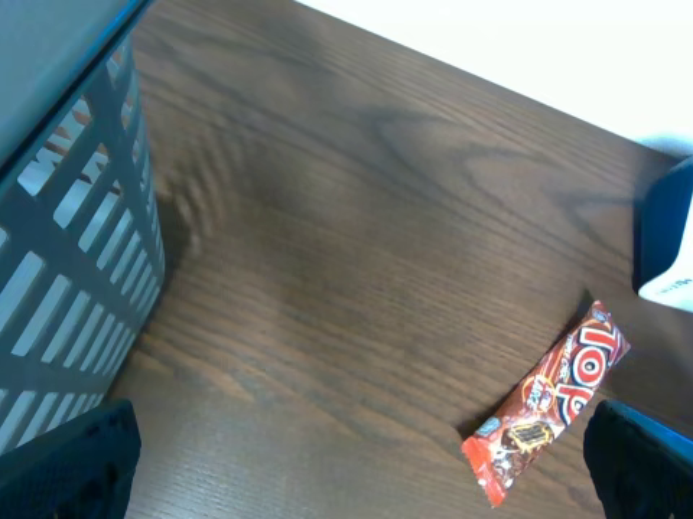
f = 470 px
- the spot at pixel (536, 64) distance from lens: 421 mm
- the spot at pixel (566, 387) camera depth: 347 mm
- distance camera to the spot at pixel (378, 271): 371 mm
- real distance the spot at pixel (536, 64) to the spot at pixel (641, 388): 301 mm
